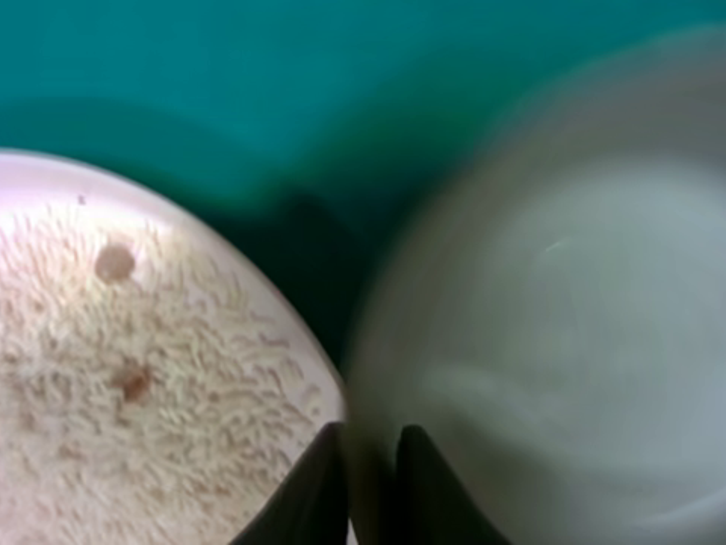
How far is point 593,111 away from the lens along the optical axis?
0.362 ft

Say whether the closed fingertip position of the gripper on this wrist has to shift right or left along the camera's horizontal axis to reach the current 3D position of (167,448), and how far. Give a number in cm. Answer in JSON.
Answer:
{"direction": "left", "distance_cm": 5.3}

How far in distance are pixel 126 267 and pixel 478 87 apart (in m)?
0.099

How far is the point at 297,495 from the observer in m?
0.066

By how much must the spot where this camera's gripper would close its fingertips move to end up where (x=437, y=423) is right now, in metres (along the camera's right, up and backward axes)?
(0.016, -0.002, -0.023)

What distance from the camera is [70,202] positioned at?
12.5 centimetres

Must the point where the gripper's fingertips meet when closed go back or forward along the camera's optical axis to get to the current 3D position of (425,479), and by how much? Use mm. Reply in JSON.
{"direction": "back", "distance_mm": 25}

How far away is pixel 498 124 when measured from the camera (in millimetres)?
117

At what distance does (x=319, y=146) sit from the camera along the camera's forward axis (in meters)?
0.124

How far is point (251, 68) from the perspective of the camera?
124mm

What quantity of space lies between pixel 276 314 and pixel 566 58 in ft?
0.306

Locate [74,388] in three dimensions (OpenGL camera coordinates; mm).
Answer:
(-76, -30, -130)

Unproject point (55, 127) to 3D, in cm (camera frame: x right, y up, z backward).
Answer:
(-8.2, 3.9, -13.2)

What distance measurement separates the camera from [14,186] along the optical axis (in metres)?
0.121

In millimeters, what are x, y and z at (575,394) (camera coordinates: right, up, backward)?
(50, -29, -115)

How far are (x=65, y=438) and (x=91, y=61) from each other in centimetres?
10.0

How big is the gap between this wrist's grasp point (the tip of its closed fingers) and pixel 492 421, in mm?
37

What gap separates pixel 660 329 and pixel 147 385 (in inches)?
4.98

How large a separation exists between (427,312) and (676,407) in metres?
0.062

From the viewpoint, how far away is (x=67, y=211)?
12.6cm

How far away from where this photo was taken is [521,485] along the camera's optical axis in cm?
11.7

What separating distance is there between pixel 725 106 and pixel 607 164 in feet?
0.093
